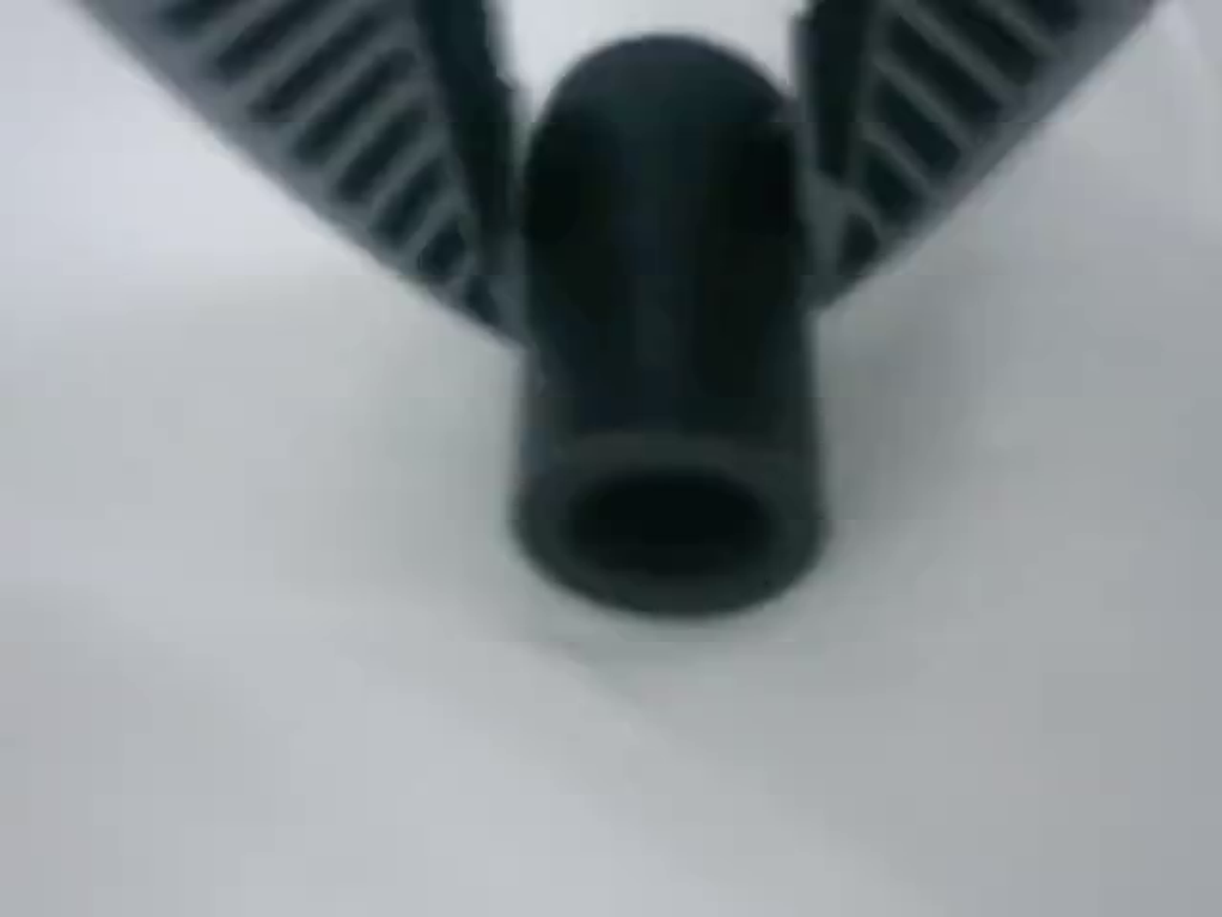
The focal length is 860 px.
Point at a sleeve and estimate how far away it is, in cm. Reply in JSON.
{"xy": [669, 383], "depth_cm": 8.3}
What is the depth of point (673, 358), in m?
0.083
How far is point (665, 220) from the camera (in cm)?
8.7
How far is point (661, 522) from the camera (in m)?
0.101
